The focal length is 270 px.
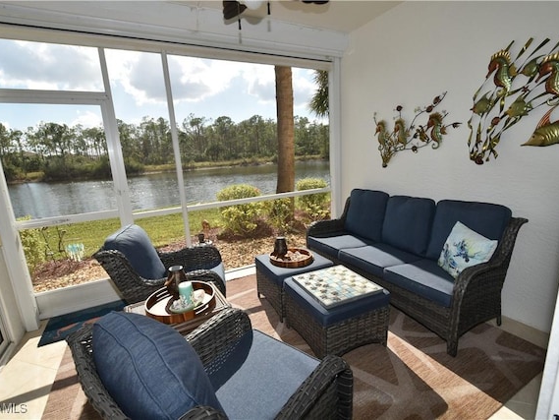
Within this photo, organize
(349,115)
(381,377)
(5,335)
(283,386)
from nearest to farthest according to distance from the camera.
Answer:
(283,386)
(381,377)
(5,335)
(349,115)

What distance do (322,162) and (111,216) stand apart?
2.99 metres

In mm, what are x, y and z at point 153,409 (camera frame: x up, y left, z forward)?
(-528, 334, 701)

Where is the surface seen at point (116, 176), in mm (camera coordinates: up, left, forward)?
(358, 1750, 2825)

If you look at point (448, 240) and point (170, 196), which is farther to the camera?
point (170, 196)

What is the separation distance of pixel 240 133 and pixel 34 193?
231cm

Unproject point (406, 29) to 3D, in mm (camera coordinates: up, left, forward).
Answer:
(1953, -1366, 2925)

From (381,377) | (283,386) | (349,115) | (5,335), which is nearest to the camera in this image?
(283,386)

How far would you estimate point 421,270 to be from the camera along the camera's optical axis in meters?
2.30

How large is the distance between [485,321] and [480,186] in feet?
3.77

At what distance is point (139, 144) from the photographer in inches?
115

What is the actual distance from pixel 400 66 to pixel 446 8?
61 cm

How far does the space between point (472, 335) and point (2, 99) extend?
4470 millimetres

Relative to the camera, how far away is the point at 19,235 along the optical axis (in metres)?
2.54

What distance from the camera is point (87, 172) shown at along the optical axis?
107 inches

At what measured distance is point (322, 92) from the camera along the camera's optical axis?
4.10 metres

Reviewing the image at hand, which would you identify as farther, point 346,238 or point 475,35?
point 346,238

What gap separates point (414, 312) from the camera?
86.5 inches

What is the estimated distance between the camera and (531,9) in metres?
2.03

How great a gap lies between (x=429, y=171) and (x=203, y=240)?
263 centimetres

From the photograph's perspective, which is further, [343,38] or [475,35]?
[343,38]

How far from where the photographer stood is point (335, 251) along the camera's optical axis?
9.50 ft

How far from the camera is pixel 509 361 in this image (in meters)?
1.90
